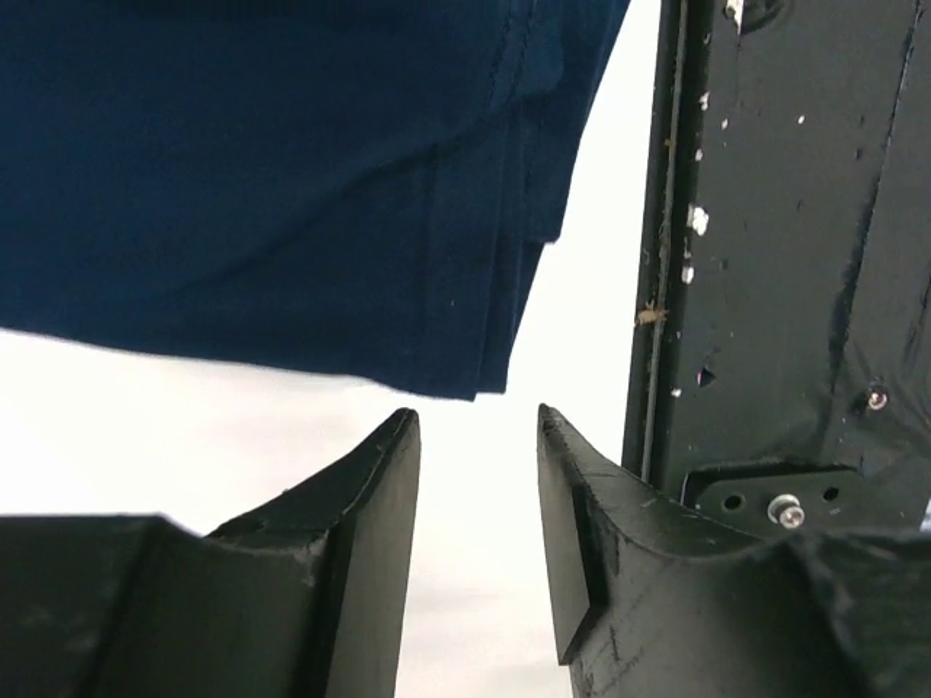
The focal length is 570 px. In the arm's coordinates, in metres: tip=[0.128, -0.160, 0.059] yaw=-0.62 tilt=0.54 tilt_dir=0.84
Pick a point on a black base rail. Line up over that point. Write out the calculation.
Black base rail: at (786, 218)
Going straight down, the gripper lands at: (468, 360)
Gap right in the picture ~ 0.107 m
Gap up in the picture ~ 0.046 m
Picture right, in the arm's axes = (cos(yaw), sin(yaw)) = (cos(-0.62), sin(-0.62)) = (0.814, -0.581)
Picture up, in the arm's axes = (-sin(yaw), cos(yaw)) = (0.581, 0.814)
Move = gap right * picture right + gap up * picture up = 0.107 * (0.814, -0.581) + 0.046 * (0.581, 0.814) = (0.114, -0.025) m
Goal = tip + move = (0.128, -0.160) + (0.114, -0.025) = (0.242, -0.185) m
Distance to move = sqrt(0.114**2 + (-0.025)**2) = 0.117 m
Already lined up (within 0.02 m)? 0.117 >= 0.02, so no
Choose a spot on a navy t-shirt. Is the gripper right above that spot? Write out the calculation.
Navy t-shirt: at (291, 175)
Going straight down, the gripper lands at: (468, 360)
Gap right in the picture ~ -0.052 m
Gap up in the picture ~ 0.061 m
Picture right, in the arm's axes = (cos(yaw), sin(yaw)) = (cos(-0.62), sin(-0.62)) = (0.814, -0.581)
Picture up, in the arm's axes = (-sin(yaw), cos(yaw)) = (0.581, 0.814)
Move = gap right * picture right + gap up * picture up = -0.052 * (0.814, -0.581) + 0.061 * (0.581, 0.814) = (-0.007, 0.080) m
Goal = tip + move = (0.128, -0.160) + (-0.007, 0.080) = (0.121, -0.080) m
Distance to move = sqrt((-0.007)**2 + 0.080**2) = 0.080 m
Lined up (within 0.02 m)? 0.080 >= 0.02, so no
